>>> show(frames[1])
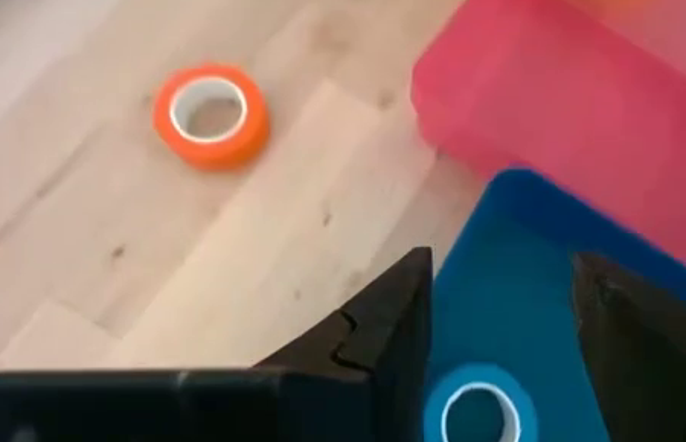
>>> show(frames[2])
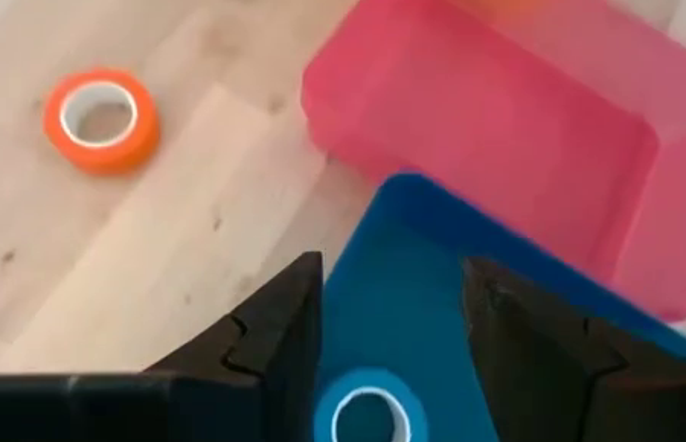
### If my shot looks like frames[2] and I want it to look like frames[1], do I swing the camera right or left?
Left

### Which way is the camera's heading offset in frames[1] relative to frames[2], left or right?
Left

